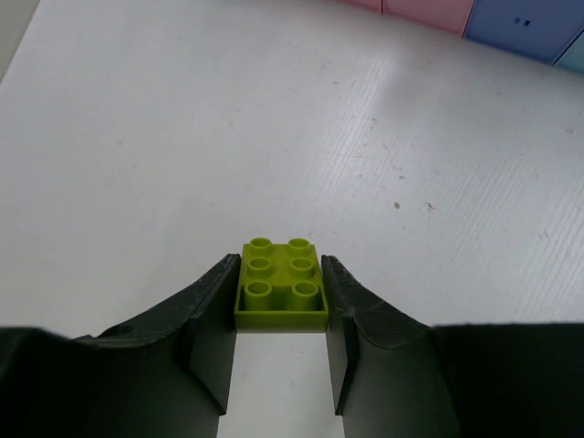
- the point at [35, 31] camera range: 0.427 meters
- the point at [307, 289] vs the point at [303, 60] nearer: the point at [307, 289]
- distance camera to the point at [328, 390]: 0.307 meters
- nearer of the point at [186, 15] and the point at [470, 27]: the point at [470, 27]
